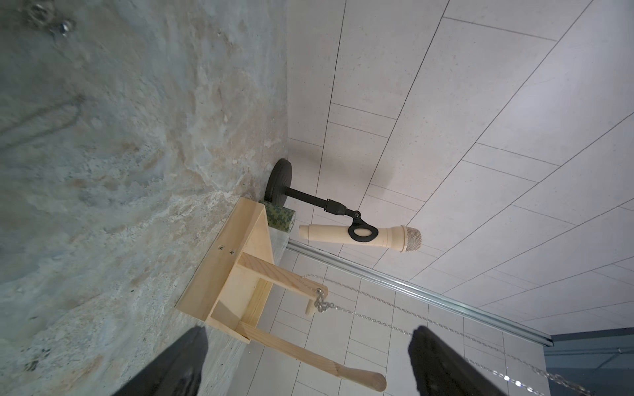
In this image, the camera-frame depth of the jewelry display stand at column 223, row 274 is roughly 248 mm.
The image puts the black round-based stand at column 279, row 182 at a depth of 407 mm.
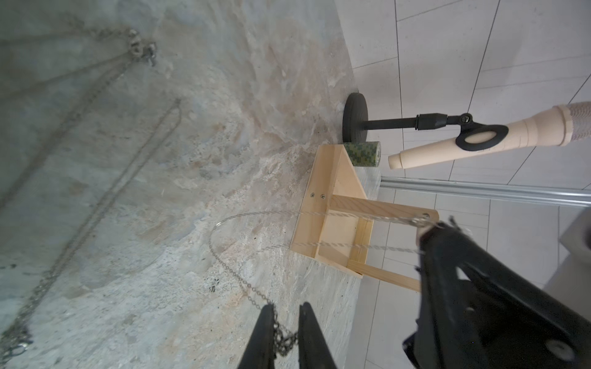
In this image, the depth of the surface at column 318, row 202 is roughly 267 mm.
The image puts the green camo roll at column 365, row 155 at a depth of 334 mm.
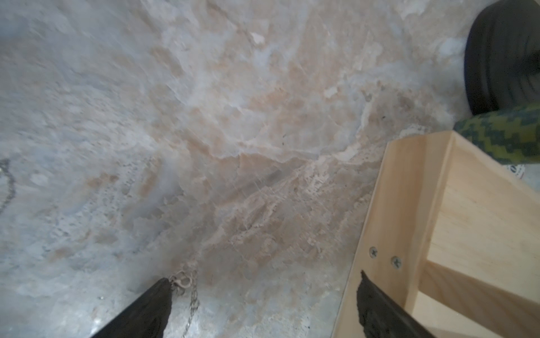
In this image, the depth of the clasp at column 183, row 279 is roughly 103 mm.
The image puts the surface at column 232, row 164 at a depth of 111 mm.
